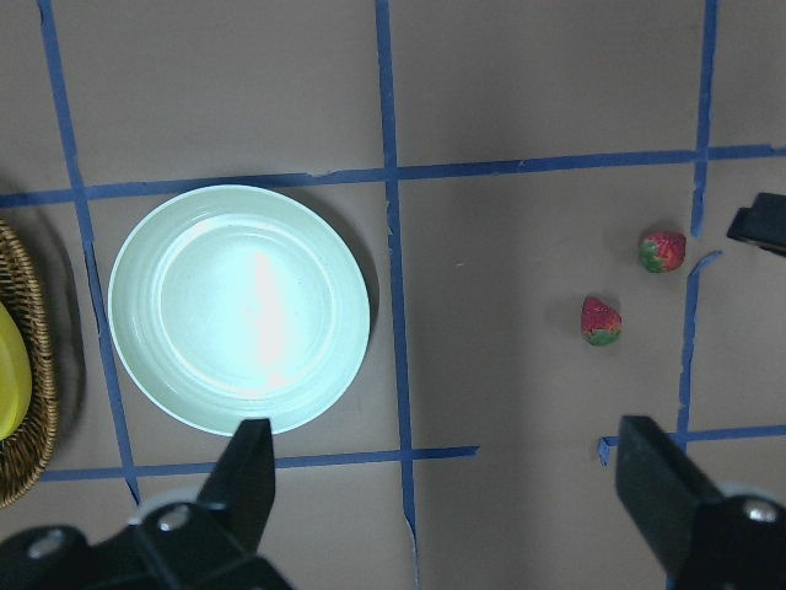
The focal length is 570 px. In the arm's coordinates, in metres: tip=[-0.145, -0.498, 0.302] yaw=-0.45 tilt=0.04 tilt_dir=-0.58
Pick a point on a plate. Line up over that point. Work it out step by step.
Plate: at (238, 298)
Spot straight below the gripper: (411, 262)
Offset right in the picture ≈ -0.137 m
Offset up in the picture ≈ -0.025 m
Picture right, in the arm's axes = (cos(yaw), sin(yaw)) = (cos(-0.45), sin(-0.45)) = (0.900, -0.435)
Picture up, in the arm's axes = (-sin(yaw), cos(yaw)) = (0.435, 0.900)
Move = offset right * picture right + offset up * picture up = -0.137 * (0.900, -0.435) + (-0.025) * (0.435, 0.900) = (-0.134, 0.037) m
New position = tip + move = (-0.145, -0.498) + (-0.134, 0.037) = (-0.279, -0.461) m
Length of the move = sqrt((-0.134)^2 + 0.037^2) = 0.139 m
Already lined up (within 0.02 m)? 0.139 >= 0.02, so no
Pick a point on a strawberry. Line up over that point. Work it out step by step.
Strawberry: at (602, 322)
Spot straight below the gripper: (411, 262)
Offset right in the picture ≈ 0.146 m
Offset up in the picture ≈ -0.046 m
Picture right, in the arm's axes = (cos(yaw), sin(yaw)) = (cos(-0.45), sin(-0.45)) = (0.900, -0.435)
Picture up, in the arm's axes = (-sin(yaw), cos(yaw)) = (0.435, 0.900)
Move = offset right * picture right + offset up * picture up = 0.146 * (0.900, -0.435) + (-0.046) * (0.435, 0.900) = (0.111, -0.105) m
New position = tip + move = (-0.145, -0.498) + (0.111, -0.105) = (-0.034, -0.603) m
Length of the move = sqrt(0.111^2 + (-0.105)^2) = 0.153 m
Already lined up (within 0.02 m)? 0.153 >= 0.02, so no
